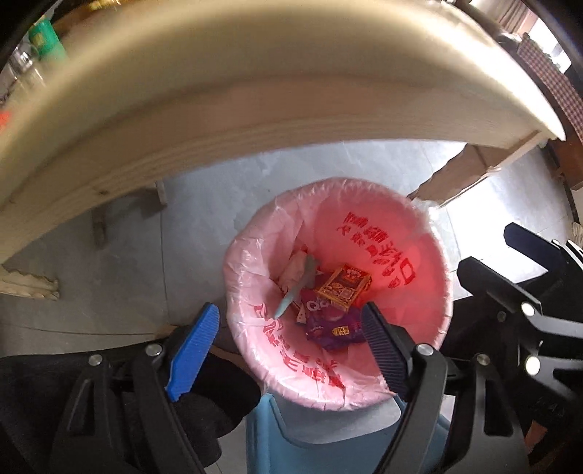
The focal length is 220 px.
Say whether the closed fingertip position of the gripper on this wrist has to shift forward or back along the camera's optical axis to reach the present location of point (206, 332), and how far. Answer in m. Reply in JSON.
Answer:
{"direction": "back", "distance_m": 0.034}

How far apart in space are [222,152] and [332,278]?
0.297 meters

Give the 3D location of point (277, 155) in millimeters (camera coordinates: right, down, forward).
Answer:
(-32, -232, 546)

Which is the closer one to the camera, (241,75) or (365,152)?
(241,75)

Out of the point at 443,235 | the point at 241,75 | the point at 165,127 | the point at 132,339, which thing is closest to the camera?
the point at 241,75

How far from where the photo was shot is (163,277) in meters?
0.466

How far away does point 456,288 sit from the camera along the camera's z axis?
496mm

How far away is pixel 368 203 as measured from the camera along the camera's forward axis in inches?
10.35

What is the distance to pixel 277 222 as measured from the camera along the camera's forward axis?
9.18 inches

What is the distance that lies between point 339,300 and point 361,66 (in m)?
0.329

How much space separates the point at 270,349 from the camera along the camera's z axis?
0.229 m

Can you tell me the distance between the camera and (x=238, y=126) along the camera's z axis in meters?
0.115

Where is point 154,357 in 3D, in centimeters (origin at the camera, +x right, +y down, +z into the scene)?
(-4.8, 4.0, 6.2)

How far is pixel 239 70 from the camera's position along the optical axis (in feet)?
0.213

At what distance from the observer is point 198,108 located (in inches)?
3.24

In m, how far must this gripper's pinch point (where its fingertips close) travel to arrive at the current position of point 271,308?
0.179

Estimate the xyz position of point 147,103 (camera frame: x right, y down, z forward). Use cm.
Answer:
(-5.8, -5.8, 6.4)

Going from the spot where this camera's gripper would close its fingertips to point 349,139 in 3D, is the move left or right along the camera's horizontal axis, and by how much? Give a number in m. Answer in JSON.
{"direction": "right", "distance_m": 0.048}

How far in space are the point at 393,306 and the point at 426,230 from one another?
0.138m

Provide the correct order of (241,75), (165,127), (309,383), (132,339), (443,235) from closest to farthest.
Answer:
(241,75)
(165,127)
(309,383)
(132,339)
(443,235)

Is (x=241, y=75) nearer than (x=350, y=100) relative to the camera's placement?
Yes

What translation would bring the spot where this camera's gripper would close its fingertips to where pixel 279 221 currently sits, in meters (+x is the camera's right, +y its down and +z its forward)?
(-0.010, -0.060, 0.104)

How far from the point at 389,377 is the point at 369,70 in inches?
5.24

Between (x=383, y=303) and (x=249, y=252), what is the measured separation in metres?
0.248

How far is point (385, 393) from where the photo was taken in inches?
7.46

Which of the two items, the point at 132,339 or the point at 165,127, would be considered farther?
the point at 132,339

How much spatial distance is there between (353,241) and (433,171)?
18.60 inches
